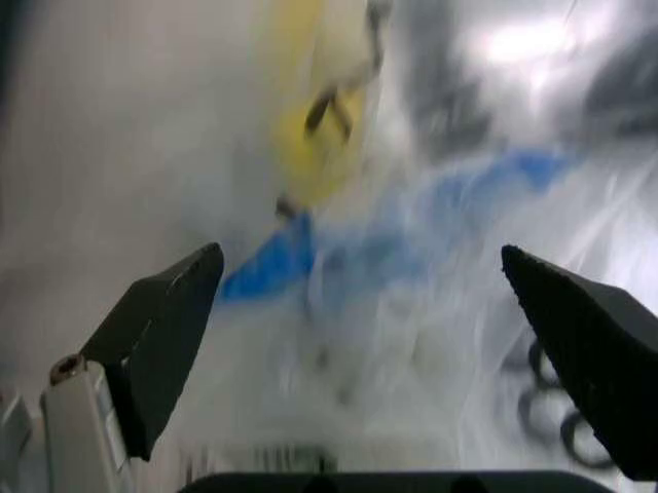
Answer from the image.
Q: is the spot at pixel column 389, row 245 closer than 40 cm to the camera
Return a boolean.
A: true
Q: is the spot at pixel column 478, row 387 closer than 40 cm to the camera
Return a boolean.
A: true
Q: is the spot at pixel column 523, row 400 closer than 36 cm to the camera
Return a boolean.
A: true
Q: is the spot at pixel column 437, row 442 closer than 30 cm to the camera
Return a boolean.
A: true
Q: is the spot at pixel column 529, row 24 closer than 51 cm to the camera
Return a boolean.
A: true
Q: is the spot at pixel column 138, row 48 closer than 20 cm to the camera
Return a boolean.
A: false
